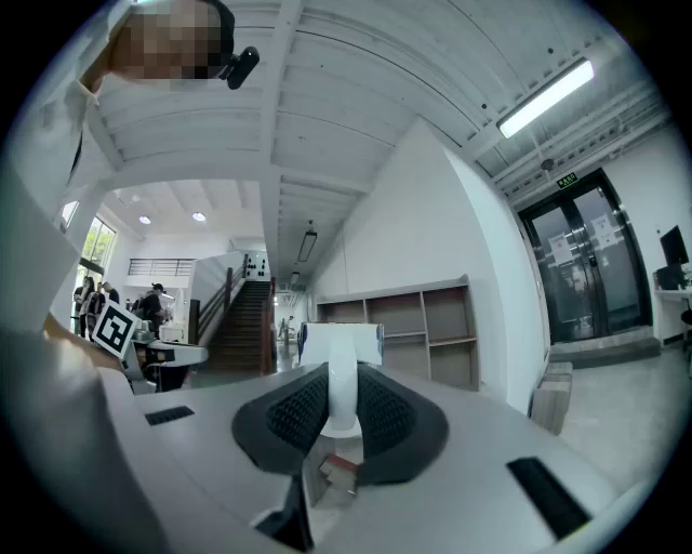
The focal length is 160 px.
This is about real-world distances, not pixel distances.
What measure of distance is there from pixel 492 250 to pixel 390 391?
3.528 ft

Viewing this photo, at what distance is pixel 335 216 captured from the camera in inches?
106.11

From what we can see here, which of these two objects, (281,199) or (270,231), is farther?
(270,231)

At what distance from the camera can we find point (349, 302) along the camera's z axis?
1.057 m

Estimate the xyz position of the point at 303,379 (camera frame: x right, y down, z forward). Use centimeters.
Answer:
(-2.4, 5.6, 8.1)

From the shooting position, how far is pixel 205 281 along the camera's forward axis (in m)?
2.815

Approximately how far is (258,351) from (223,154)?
3.438 meters

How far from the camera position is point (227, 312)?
3.709 metres

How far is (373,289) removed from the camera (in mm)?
1823

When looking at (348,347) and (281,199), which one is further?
(281,199)

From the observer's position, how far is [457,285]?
756 mm

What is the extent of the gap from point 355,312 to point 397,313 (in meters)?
0.266

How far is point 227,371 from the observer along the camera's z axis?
7.897 feet

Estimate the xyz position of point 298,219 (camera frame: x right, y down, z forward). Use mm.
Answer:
(-816, -1033, 2628)

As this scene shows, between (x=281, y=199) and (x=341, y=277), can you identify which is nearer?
(x=281, y=199)

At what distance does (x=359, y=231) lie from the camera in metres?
2.242

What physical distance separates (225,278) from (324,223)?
10.963 ft

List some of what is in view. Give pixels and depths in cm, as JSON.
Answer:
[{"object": "staircase", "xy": [243, 326], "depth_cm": 353.7}, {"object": "white handle", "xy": [341, 388], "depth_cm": 9.4}]
